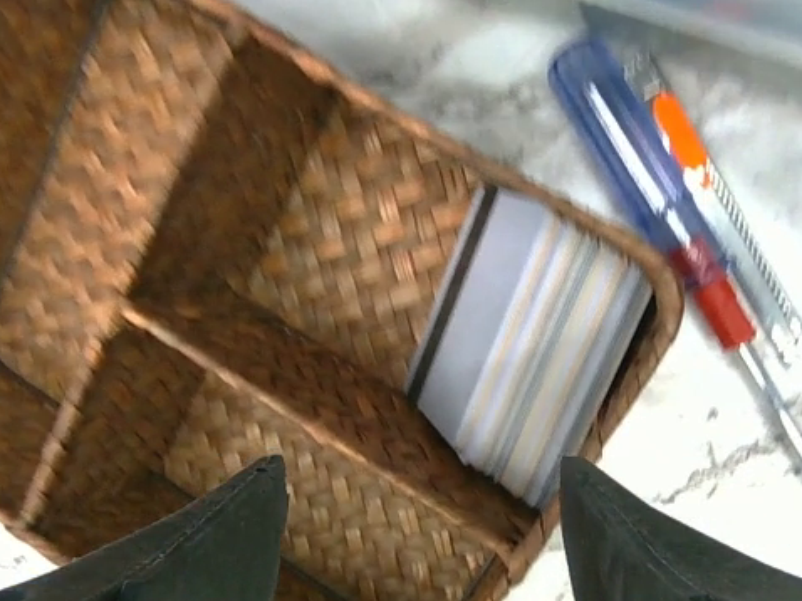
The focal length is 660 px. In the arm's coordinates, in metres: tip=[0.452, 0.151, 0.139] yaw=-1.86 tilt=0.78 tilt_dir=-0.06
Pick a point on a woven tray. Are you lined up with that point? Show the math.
Woven tray: at (106, 165)
Going straight down, the gripper lands at: (481, 420)
Gap right in the picture ≈ -0.173 m
Gap up in the picture ≈ 0.104 m
Picture right, in the arm's axes = (cos(yaw), sin(yaw)) = (cos(-1.86), sin(-1.86)) = (-0.285, -0.958)
Picture up, in the arm's axes = (-sin(yaw), cos(yaw)) = (0.958, -0.285)
Move = gap right × picture right + gap up × picture up = -0.173 × (-0.285, -0.958) + 0.104 × (0.958, -0.285) = (0.149, 0.136) m
Target = tip + move = (0.452, 0.151) + (0.149, 0.136) = (0.601, 0.287) m
Length of the move = √(0.149² + 0.136²) = 0.202 m
Lined up (within 0.02 m)? 0.202 ≥ 0.02, so no
